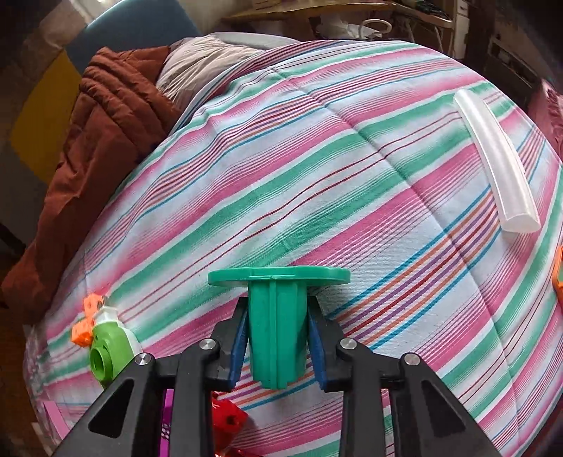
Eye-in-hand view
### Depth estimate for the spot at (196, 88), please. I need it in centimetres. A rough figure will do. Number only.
23

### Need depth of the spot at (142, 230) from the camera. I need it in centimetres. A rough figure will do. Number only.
17

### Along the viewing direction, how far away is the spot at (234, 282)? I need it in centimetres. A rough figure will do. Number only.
10

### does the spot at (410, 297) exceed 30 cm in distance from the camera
No

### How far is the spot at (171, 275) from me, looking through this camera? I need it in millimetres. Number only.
150

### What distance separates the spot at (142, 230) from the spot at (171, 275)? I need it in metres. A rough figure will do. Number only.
0.06

